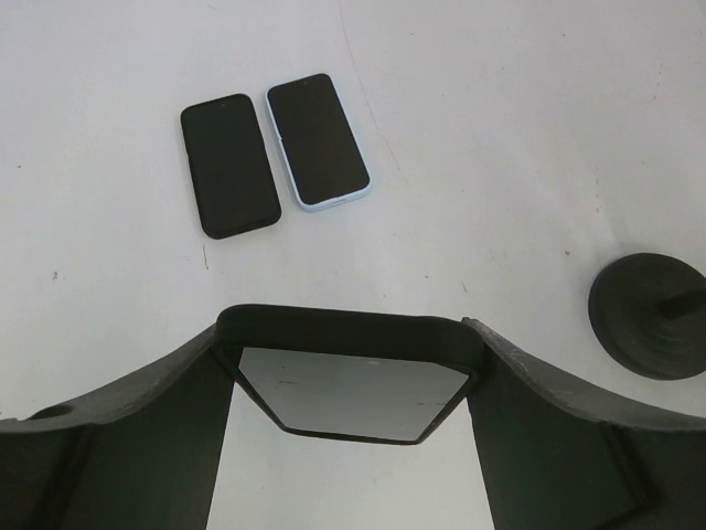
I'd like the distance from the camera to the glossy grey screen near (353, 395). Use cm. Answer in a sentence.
The glossy grey screen near (353, 395) has a depth from the camera of 14.4 centimeters.
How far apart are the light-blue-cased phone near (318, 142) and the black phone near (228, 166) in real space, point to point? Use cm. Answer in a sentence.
A straight line from the light-blue-cased phone near (318, 142) to the black phone near (228, 166) would be 9.0 centimeters long.
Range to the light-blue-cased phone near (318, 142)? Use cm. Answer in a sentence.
From the lens, the light-blue-cased phone near (318, 142) is about 42.5 centimeters away.
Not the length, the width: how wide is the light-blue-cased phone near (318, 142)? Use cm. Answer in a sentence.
For the light-blue-cased phone near (318, 142), the width is 6.9 centimeters.
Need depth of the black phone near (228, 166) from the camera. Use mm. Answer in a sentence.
The distance between the lens and the black phone near (228, 166) is 417 millimeters.
